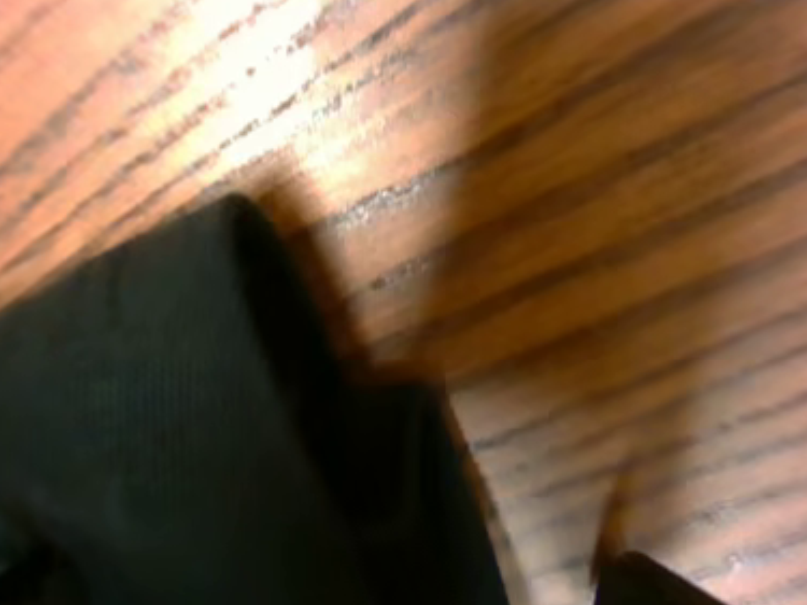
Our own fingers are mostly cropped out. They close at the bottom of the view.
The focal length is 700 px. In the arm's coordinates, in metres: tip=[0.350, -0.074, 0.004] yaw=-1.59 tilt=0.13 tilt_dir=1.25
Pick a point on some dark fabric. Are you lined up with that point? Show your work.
Dark fabric: at (138, 429)
Where the gripper would land: (338, 564)
Gap right in the image ≈ -0.027 m
Gap up in the image ≈ 0.019 m
Image right, in the arm's axes = (cos(yaw), sin(yaw)) = (cos(-1.59), sin(-1.59)) = (-0.019, -1.000)
Image up, in the arm's axes = (-sin(yaw), cos(yaw)) = (1.000, -0.019)
Move = gap right × image right + gap up × image up = -0.027 × (-0.019, -1.000) + 0.019 × (1.000, -0.019) = (0.020, 0.027) m
New position = tip + move = (0.350, -0.074) + (0.020, 0.027) = (0.370, -0.047) m
Length of the move = √(0.020² + 0.027²) = 0.034 m
Lined up (within 0.02 m)? 0.034 ≥ 0.02, so no
